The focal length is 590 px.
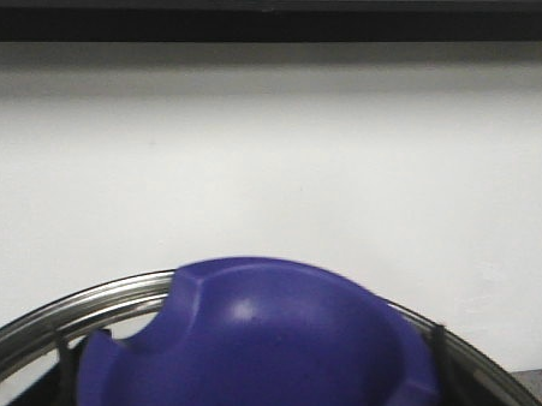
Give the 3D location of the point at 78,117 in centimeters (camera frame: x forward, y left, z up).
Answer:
(36.7, 11.9, 5.3)

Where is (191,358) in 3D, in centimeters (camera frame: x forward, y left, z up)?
(11.0, 1.5, -2.9)

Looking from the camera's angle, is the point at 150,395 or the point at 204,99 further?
the point at 204,99

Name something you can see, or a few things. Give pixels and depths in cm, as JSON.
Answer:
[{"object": "blue lid knob", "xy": [250, 393], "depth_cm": 10.7}]

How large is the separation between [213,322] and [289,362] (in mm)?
17

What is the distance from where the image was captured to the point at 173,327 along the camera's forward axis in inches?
4.49

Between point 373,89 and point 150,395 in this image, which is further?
point 373,89

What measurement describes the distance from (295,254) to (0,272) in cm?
20.5

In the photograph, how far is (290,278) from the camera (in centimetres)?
12.6

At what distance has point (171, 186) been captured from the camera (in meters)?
0.399

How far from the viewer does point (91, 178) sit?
0.385m

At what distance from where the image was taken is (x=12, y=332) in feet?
0.565

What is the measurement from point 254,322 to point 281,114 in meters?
0.287

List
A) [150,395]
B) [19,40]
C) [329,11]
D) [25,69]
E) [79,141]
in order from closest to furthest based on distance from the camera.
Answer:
[150,395] < [19,40] < [329,11] < [25,69] < [79,141]

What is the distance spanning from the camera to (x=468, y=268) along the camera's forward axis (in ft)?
1.565

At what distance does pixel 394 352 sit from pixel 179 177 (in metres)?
0.304

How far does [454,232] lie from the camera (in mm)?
460

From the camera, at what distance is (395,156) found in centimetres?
42.4
